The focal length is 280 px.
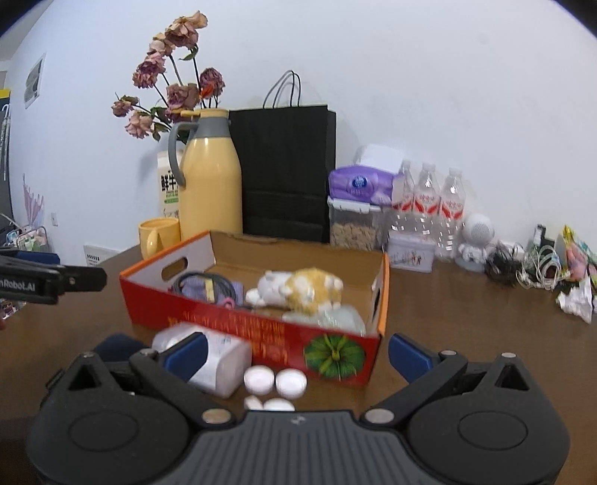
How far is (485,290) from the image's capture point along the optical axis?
0.473m

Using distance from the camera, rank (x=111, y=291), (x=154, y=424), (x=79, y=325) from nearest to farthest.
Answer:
(x=154, y=424) < (x=79, y=325) < (x=111, y=291)

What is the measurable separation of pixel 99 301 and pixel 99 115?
978 millimetres

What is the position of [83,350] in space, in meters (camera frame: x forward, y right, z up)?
(0.269, -0.283, -0.106)

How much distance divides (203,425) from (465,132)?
726 millimetres

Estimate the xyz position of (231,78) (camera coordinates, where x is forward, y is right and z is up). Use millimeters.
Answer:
(634, -192, 541)

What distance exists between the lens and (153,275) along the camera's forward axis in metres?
0.375

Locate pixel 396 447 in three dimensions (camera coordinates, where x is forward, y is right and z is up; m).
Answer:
(0.044, 0.019, -0.035)

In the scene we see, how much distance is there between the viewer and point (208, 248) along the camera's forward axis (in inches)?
20.05

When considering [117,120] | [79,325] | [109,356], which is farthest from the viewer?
[117,120]

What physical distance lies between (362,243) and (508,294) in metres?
0.342

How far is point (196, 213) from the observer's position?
52.1cm

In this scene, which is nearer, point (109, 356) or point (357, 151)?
point (109, 356)

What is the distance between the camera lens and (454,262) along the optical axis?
60.6cm

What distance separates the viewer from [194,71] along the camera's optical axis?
2.137ft

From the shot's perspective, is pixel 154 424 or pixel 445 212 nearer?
pixel 154 424

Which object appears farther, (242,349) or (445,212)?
(445,212)

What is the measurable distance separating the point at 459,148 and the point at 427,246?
0.272 m

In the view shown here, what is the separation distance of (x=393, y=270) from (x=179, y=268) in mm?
409

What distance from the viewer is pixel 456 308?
409 mm

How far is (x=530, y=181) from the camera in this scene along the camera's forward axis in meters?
0.499

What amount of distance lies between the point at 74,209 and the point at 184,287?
4.151 ft

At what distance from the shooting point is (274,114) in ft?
1.808
